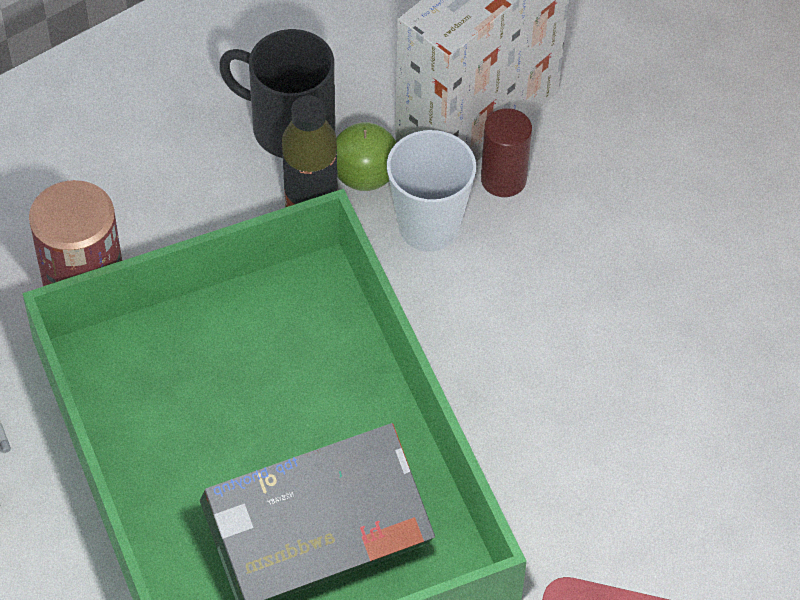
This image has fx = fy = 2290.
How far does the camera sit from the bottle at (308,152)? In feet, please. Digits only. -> 6.7
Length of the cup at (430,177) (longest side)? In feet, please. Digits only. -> 0.4
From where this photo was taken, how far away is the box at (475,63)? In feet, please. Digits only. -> 6.7
